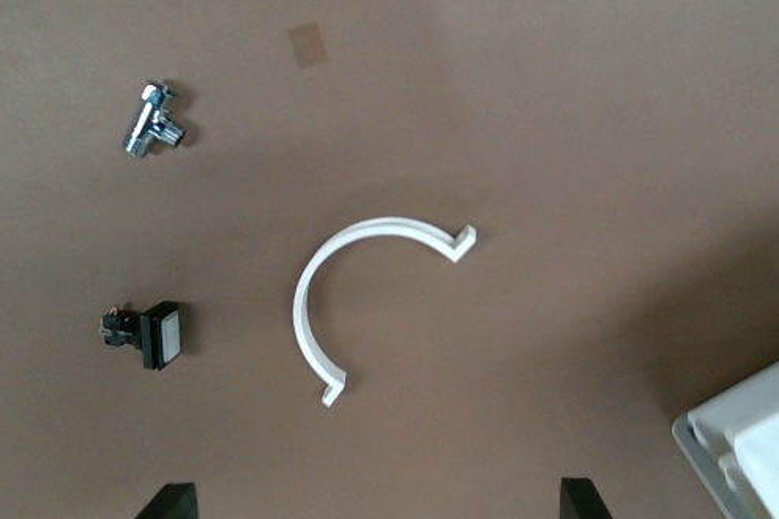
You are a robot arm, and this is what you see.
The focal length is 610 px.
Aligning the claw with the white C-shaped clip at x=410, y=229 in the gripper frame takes 0.1 centimetres right and 5.8 centimetres up.
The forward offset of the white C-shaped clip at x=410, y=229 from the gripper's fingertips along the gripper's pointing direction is 33.5 centimetres.
